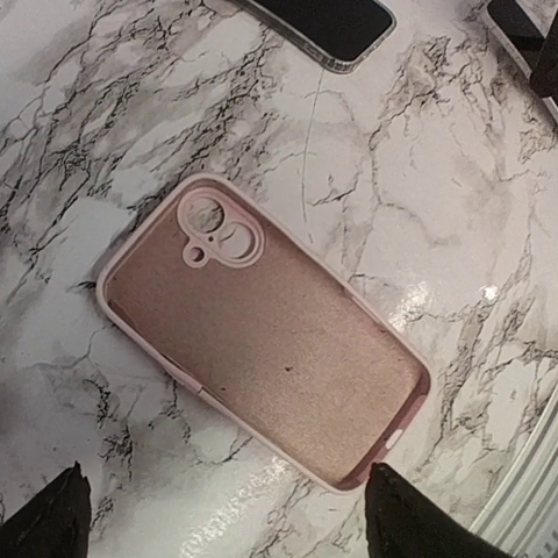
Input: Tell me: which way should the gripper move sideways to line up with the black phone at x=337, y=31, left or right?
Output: right
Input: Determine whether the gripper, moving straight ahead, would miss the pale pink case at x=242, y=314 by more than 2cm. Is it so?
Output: no
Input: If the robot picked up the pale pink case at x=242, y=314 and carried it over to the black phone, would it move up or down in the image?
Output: up
